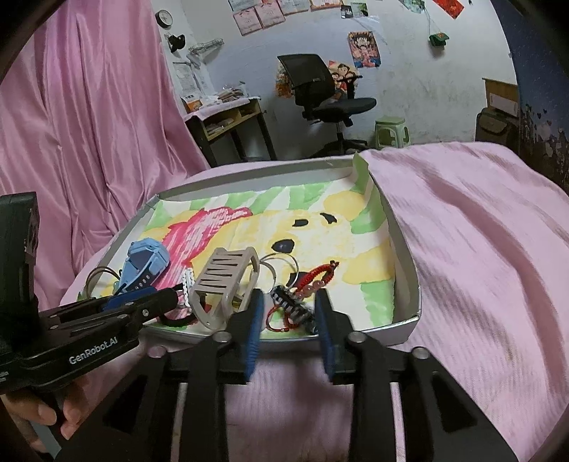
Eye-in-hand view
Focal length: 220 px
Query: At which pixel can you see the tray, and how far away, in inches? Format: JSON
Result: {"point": [405, 284], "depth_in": 5.2}
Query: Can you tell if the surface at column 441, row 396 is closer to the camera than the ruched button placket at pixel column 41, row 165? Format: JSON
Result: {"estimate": null}
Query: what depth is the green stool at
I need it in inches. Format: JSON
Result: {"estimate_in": 56.5}
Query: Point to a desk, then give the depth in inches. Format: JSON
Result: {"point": [228, 121], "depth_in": 45.5}
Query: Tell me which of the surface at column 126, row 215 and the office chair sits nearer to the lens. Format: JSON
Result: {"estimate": "surface at column 126, row 215"}
